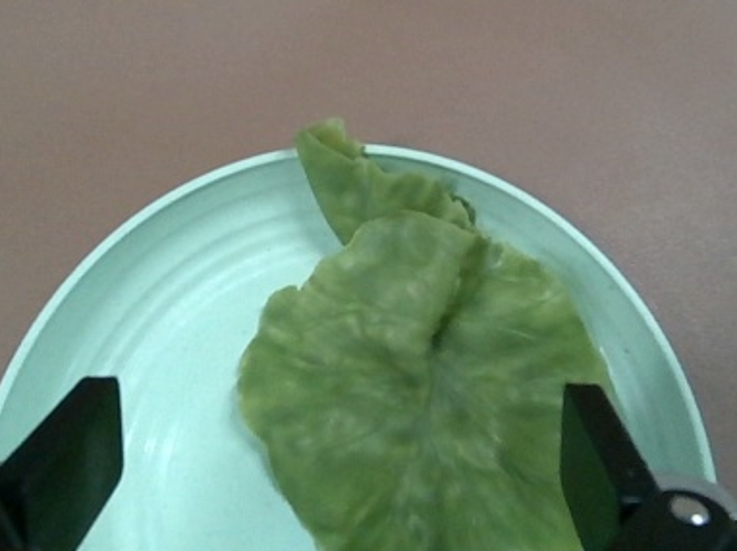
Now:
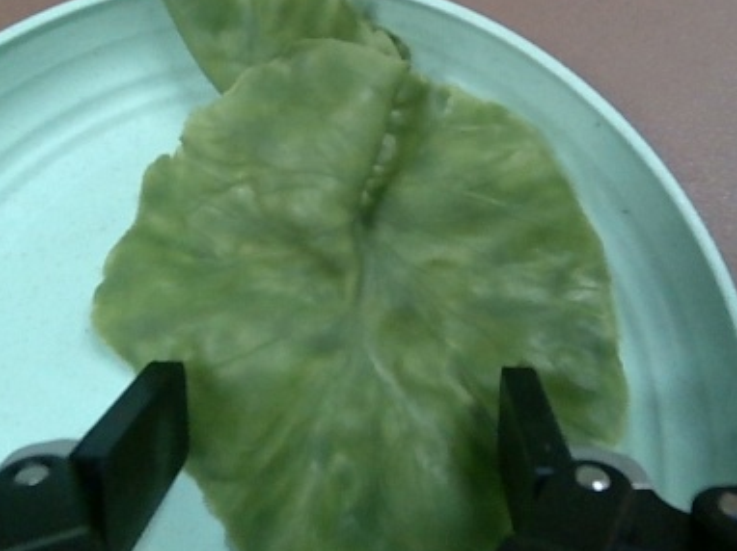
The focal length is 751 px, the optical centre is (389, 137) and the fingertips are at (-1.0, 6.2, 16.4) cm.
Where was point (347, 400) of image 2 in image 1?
[419, 476]
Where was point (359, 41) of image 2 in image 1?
[443, 213]
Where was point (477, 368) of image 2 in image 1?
[515, 457]
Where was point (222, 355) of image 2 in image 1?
[337, 440]
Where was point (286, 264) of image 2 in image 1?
[375, 375]
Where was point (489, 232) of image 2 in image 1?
[522, 356]
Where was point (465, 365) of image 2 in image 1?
[506, 453]
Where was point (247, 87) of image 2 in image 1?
[361, 243]
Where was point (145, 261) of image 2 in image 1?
[272, 364]
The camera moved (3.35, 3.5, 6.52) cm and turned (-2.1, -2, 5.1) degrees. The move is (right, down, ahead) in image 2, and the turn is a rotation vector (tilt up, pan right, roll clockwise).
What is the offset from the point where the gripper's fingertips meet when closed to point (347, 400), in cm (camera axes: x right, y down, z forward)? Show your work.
In image 1: (419, 476)
Lens distortion: small
Corrected for the turn = (419, 476) rotated by (2.1, 2, -5.1) degrees = (473, 439)
Parallax in x = 473 - 347 = 126 px
Pixels from centre = 473 - 389 = 84 px
Depth = (focal length * move right - pixels from centre * move ahead) / parallax = (751 * 3.35 - 84 * 6.52) / 126 = (2515.85 - 547.68) / 126 = 1968.17 / 126 = 15.6 cm
Right of the camera = (x - centre x) * depth / focal length = (347 - 389) * 15.6 / 751 = -0.9 cm
Down from the camera = (y - centre y) * depth / focal length = (400 - 137) * 15.6 / 751 = 5.5 cm
Offset = (right, down, depth) - fingertips = (-0.9, 5.5, 15.6) - (-1.0, 6.2, 16.4) = (0.1, -0.7, -0.8) cm
Between the fingers? yes
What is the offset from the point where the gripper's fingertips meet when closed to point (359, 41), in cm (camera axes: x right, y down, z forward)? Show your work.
In image 1: (443, 213)
Lens distortion: small
Corrected for the turn = (443, 213) rotated by (2.1, 2, -5.1) degrees = (475, 179)
Parallax in y = 179 - 41 = 138 px
Pixels from centre = 179 - 137 = 42 px
Depth = (focal length * move down - pixels from centre * move ahead) / parallax = (751 * 3.5 - 42 * 6.52) / 138 = (2628.5 - 273.84) / 138 = 2354.66 / 138 = 17.1 cm
Right of the camera = (x - centre x) * depth / focal length = (359 - 389) * 17.1 / 751 = -0.7 cm
Down from the camera = (y - centre y) * depth / focal length = (41 - 137) * 17.1 / 751 = -2.2 cm
Offset = (right, down, depth) - fingertips = (-0.7, -2.2, 17.1) - (-1.0, 6.2, 16.4) = (0.3, -8.4, 0.7) cm
Between the fingers? no
